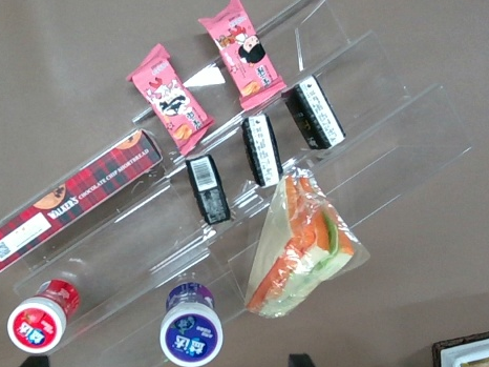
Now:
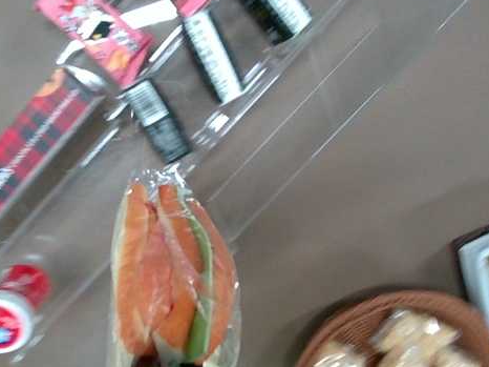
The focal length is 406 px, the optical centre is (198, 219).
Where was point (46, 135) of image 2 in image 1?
[114, 179]
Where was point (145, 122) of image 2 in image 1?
[199, 188]
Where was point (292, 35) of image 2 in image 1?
[329, 146]
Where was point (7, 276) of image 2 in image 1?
[48, 287]
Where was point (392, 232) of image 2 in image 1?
[382, 324]
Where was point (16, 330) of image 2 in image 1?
[49, 335]
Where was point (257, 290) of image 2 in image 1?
[253, 351]
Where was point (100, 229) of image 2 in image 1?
[128, 265]
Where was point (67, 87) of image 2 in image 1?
[142, 146]
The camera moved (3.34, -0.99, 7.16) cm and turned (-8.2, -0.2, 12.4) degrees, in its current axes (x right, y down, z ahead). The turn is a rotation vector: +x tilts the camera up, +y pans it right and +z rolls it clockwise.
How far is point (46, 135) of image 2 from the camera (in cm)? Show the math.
Match in image 1: (114, 179)
Lens distortion: small
Corrected for the turn = (114, 179) rotated by (8.2, 0.2, -12.4) degrees = (101, 139)
Shift in x = 101 - 46 = 55 px
Pixels from centre = 101 - 198 = -97 px
Depth = (focal length × move right - pixels from centre × move ahead) / shift = (406 × 3.34 - (-97) × 7.16) / 55 = (1356.04 - (-694.52)) / 55 = 2050.56 / 55 = 37.3 cm
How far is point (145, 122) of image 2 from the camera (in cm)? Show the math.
Match in image 1: (199, 188)
Lens distortion: small
Corrected for the turn = (199, 188) rotated by (8.2, 0.2, -12.4) degrees = (187, 129)
Shift in x = 187 - 145 = 42 px
Pixels from centre = 187 - 198 = -11 px
Depth = (focal length × move right - pixels from centre × move ahead) / shift = (406 × 3.34 - (-11) × 7.16) / 42 = (1356.04 - (-78.76)) / 42 = 1434.8 / 42 = 34.2 cm
